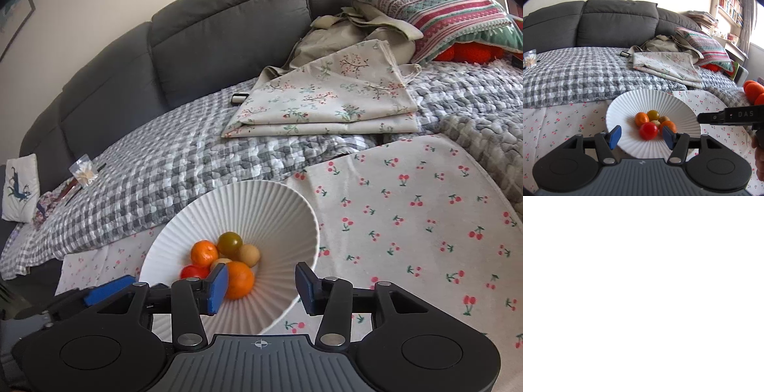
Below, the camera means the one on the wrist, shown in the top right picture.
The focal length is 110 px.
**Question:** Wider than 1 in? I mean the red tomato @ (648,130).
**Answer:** yes

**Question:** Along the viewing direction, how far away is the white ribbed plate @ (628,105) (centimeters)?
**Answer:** approx. 27.7 cm

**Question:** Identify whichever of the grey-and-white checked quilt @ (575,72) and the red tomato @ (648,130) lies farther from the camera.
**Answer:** the grey-and-white checked quilt

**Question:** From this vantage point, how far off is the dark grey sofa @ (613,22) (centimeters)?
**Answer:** approx. 61.3 cm

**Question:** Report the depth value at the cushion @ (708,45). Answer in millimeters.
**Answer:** approx. 545 mm

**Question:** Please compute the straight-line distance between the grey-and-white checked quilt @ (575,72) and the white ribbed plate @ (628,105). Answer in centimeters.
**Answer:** approx. 20.1 cm

